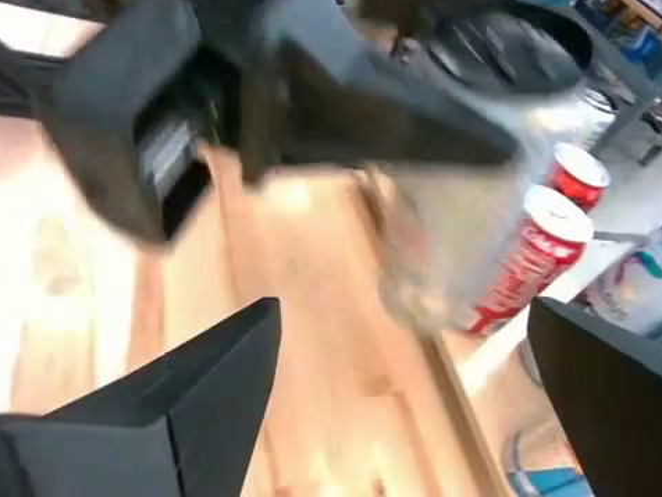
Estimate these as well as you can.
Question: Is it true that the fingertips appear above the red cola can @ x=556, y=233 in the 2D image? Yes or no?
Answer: No.

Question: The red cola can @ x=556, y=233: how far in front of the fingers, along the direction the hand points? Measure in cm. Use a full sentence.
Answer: The approach depth from the fingertips to the red cola can @ x=556, y=233 is about 18 centimetres.

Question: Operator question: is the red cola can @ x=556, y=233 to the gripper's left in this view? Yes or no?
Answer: no

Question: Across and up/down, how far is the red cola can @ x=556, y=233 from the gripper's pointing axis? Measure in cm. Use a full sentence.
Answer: The gripper should go 11 centimetres to the right and 4 centimetres down.

